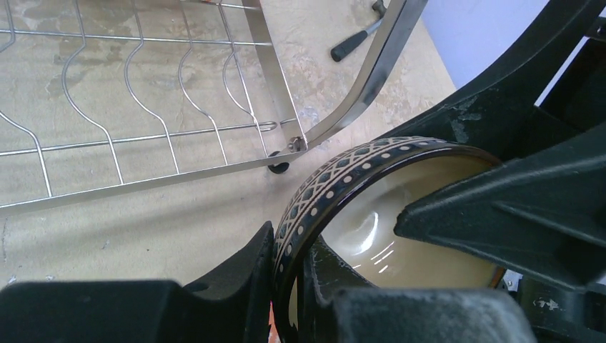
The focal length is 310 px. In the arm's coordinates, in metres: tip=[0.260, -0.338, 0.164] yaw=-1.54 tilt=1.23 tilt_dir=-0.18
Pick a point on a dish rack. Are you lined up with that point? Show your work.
Dish rack: at (49, 150)
Going straight down, the gripper lands at: (210, 252)
Error right in the image ≈ -0.129 m
Error up in the image ≈ 0.068 m
Image right, in the arm's axes = (cos(yaw), sin(yaw)) = (cos(-1.54), sin(-1.54)) = (0.031, -1.000)
Image up, in the arm's axes = (-sin(yaw), cos(yaw)) = (1.000, 0.031)
Move = error right × image right + error up × image up = -0.129 × (0.031, -1.000) + 0.068 × (1.000, 0.031) = (0.064, 0.131) m
Target = tip + move = (0.260, -0.338) + (0.064, 0.131) = (0.324, -0.207) m
Length of the move = √(0.064² + 0.131²) = 0.146 m
Lined up (within 0.02 m)? 0.146 ≥ 0.02, so no
